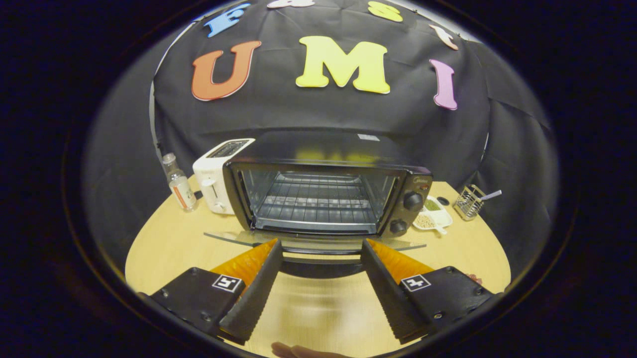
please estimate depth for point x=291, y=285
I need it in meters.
0.218
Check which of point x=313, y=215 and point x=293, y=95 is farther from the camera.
point x=293, y=95
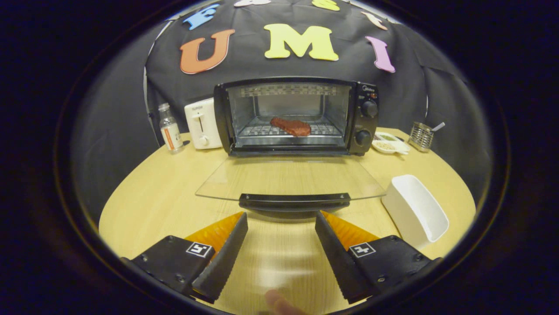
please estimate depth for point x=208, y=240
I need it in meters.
0.078
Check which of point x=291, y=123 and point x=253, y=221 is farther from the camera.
point x=291, y=123
